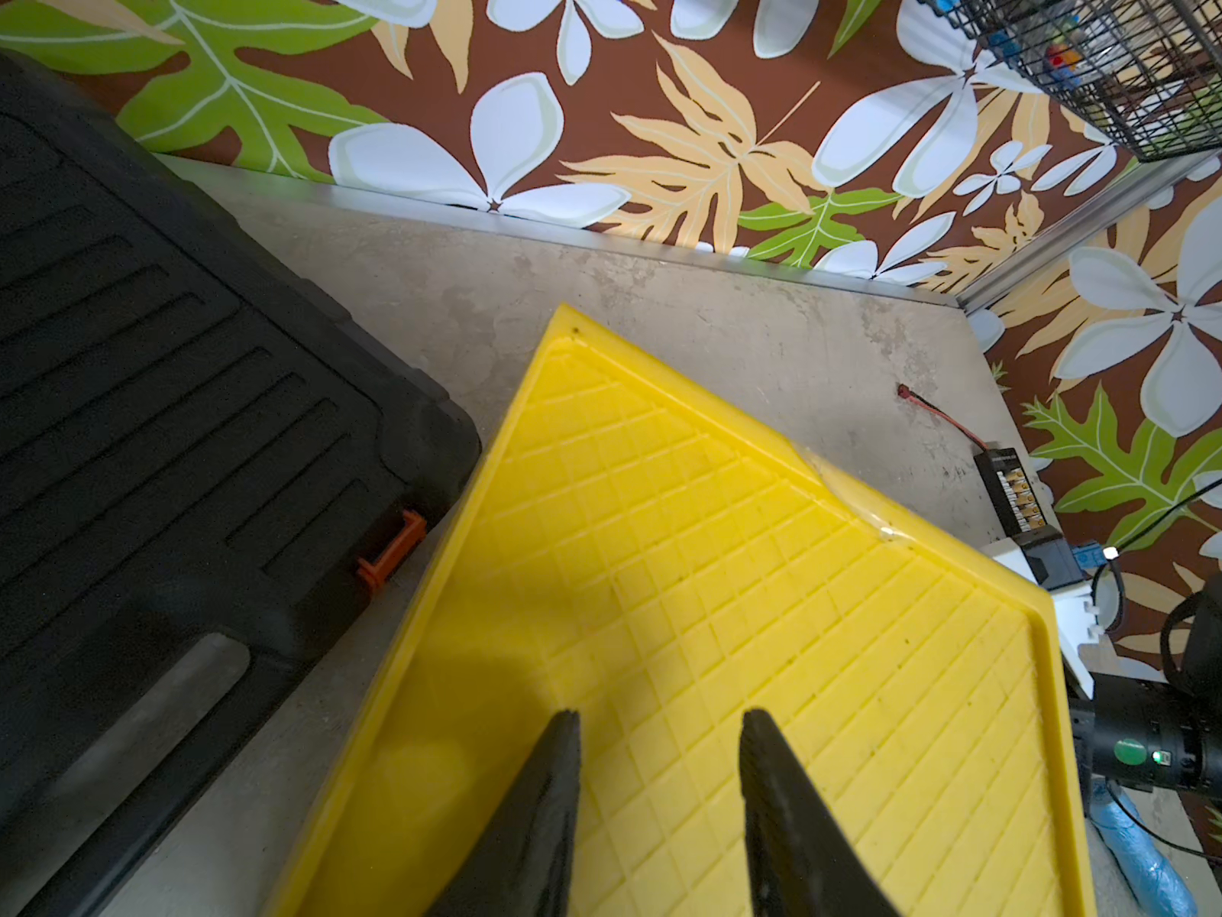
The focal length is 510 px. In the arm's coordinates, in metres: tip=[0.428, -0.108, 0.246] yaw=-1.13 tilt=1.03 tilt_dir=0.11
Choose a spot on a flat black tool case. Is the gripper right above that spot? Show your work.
Flat black tool case: pixel (136, 358)
Going straight down, the gripper lands at: (633, 739)
Gap right in the picture ≈ -0.160 m
Gap up in the picture ≈ 0.127 m
Picture right, in the arm's axes = (cos(yaw), sin(yaw)) = (cos(-1.13), sin(-1.13)) = (0.427, -0.904)
Picture up, in the arm's axes = (-sin(yaw), cos(yaw)) = (0.904, 0.427)
Move = gap right * picture right + gap up * picture up = -0.160 * (0.427, -0.904) + 0.127 * (0.904, 0.427) = (0.046, 0.199) m
New position = tip + move = (0.428, -0.108) + (0.046, 0.199) = (0.474, 0.091) m
Length of the move = sqrt(0.046^2 + 0.199^2) = 0.204 m
Lined up (within 0.02 m)? 0.204 >= 0.02, so no
